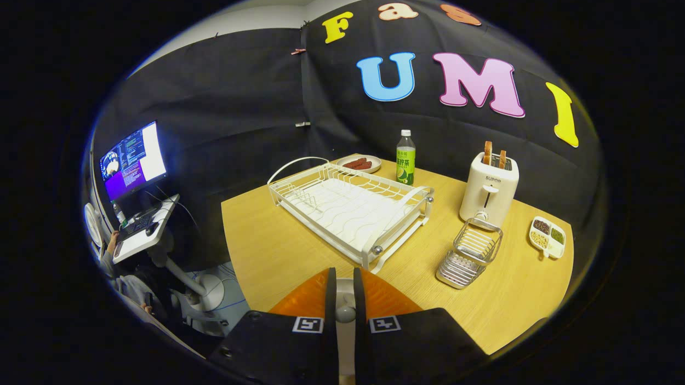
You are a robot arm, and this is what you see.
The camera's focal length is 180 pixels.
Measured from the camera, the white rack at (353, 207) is 47 cm away.
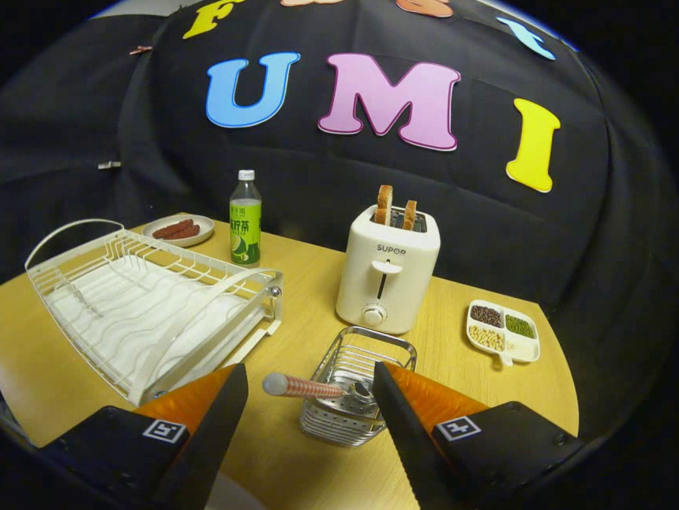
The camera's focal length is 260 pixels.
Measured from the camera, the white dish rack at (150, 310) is 30 cm away.
